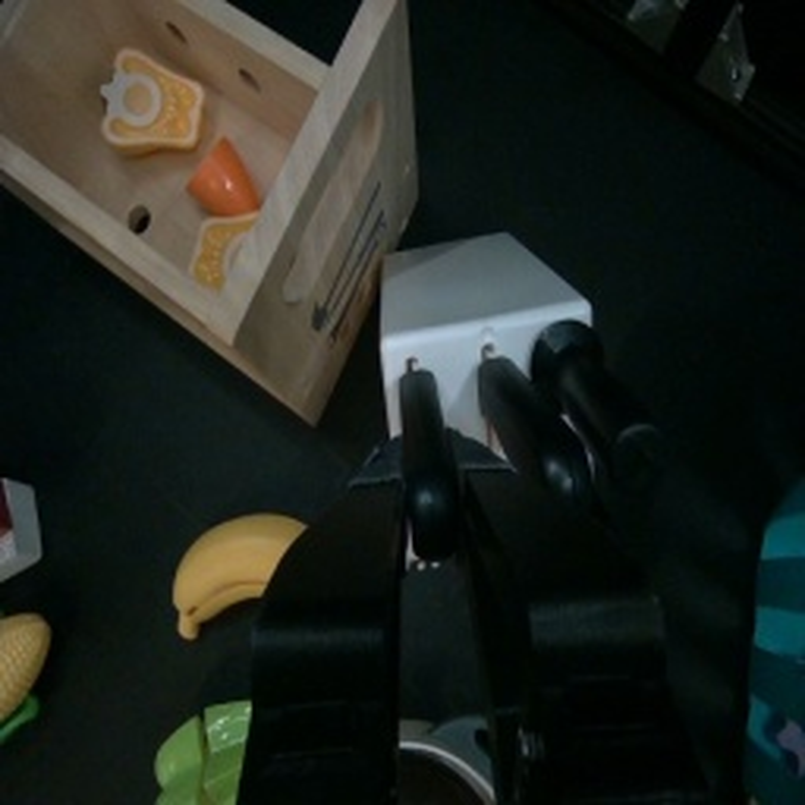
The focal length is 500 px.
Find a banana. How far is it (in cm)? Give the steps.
Pixel: (231, 564)
Edge pixels: (174, 601), (296, 522)
Size in the image = √((296 - 174)² + (601 - 522)²) = 145 px
Physical size ≈ 7.2 cm
Distance = focal length · physical size / size in the image = 500 · 7.2 / 145 = 24.8 cm
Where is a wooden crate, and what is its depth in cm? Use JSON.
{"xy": [331, 158], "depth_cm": 18.5}
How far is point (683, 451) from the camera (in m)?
0.272
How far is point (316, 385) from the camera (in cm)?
26.3
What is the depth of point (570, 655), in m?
0.070
